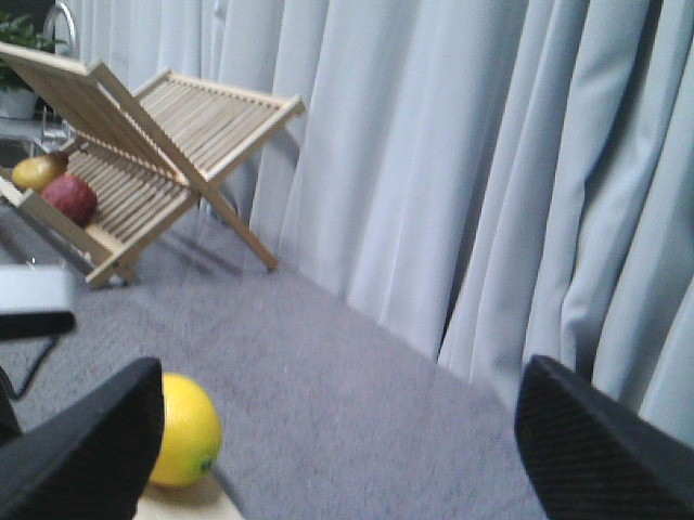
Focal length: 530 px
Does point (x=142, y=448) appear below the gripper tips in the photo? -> yes
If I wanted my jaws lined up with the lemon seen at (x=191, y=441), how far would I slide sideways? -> left: 9.8 cm
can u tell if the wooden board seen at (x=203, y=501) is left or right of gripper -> left
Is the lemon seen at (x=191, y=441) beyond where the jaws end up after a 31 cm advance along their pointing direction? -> no
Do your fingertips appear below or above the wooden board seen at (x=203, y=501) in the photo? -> above
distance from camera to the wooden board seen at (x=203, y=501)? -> 35.5 cm
